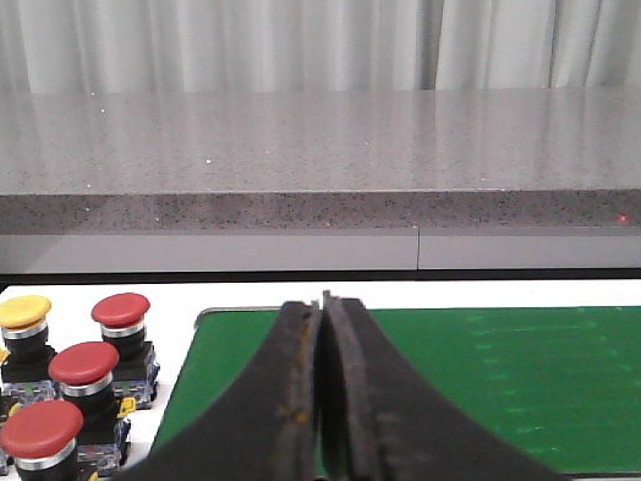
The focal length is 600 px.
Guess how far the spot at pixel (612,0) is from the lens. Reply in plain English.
From the lens, the spot at pixel (612,0) is about 102.5 cm away.
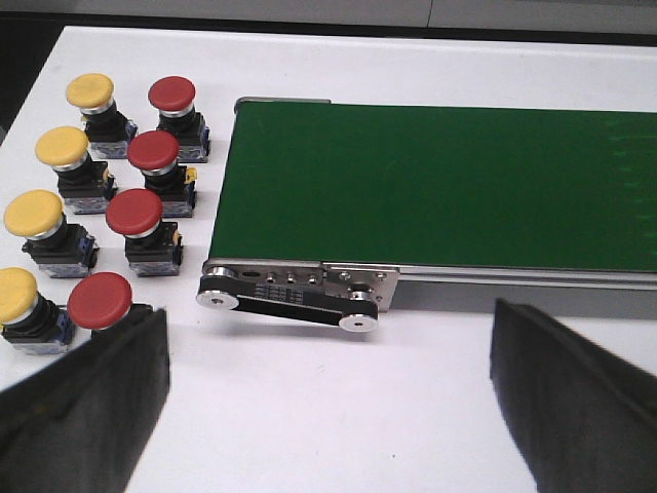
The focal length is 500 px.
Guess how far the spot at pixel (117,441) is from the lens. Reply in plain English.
From the lens, the spot at pixel (117,441) is about 8.6 cm away.
